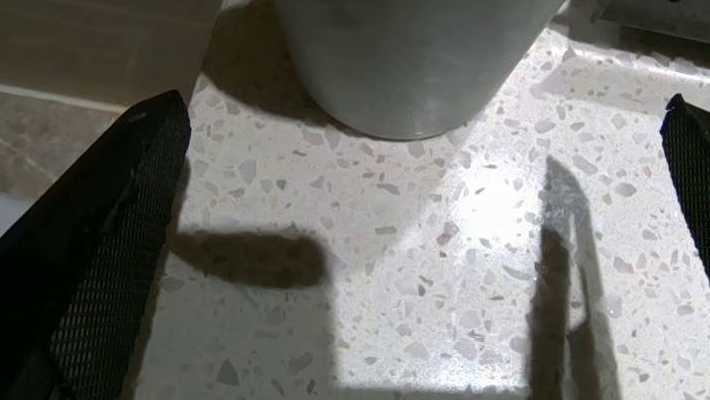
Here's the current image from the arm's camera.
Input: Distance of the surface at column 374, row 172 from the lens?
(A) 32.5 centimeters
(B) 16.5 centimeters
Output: B
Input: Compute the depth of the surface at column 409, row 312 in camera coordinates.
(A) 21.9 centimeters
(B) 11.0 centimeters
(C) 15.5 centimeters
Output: C
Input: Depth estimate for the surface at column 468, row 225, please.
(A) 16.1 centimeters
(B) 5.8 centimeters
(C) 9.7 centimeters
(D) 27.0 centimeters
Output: A
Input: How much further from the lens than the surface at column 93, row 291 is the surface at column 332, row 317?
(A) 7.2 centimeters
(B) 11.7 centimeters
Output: A
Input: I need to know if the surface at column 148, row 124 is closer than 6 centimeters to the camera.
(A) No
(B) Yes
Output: A
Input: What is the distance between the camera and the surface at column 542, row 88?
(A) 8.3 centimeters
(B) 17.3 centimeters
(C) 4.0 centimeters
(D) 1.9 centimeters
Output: B
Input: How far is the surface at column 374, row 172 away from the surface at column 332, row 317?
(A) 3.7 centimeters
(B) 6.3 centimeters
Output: A
